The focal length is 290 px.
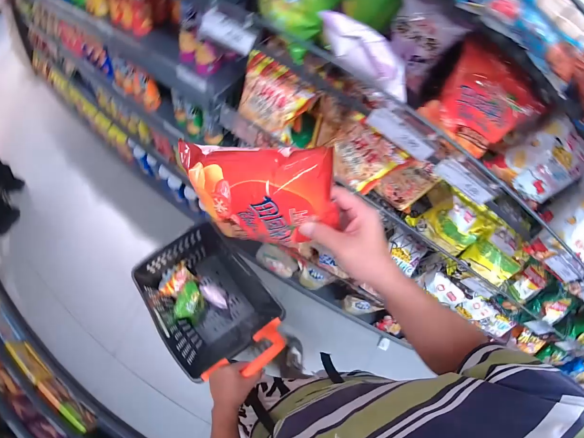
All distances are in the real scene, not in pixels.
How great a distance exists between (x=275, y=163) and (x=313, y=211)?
2.56 inches

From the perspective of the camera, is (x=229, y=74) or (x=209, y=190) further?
(x=229, y=74)

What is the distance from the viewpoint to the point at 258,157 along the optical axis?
30.3 centimetres

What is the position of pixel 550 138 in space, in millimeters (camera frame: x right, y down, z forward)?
(442, -141, 347)

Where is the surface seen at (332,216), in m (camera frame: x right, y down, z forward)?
(0.049, -0.003, 0.352)

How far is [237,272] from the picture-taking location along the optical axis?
4.633 feet

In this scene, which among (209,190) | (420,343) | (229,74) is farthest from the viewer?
(229,74)

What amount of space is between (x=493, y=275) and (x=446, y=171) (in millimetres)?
417

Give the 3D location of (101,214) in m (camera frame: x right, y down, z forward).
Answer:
(-0.965, -0.014, 1.242)

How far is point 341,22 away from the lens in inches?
12.88

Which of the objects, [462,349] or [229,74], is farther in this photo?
[229,74]

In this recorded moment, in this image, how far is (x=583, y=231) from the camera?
0.329m

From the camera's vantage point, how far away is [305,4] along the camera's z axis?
14.59 inches

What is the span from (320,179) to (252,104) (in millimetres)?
362

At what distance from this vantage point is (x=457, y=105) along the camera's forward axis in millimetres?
376

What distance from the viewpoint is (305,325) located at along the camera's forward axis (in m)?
1.381

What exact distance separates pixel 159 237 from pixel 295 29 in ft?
3.813

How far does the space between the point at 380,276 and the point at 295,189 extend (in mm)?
152

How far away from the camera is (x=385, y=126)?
0.381m

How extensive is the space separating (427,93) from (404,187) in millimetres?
265

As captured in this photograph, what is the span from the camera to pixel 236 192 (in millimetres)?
306

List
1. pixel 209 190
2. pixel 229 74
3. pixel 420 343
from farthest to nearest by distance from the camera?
1. pixel 229 74
2. pixel 420 343
3. pixel 209 190
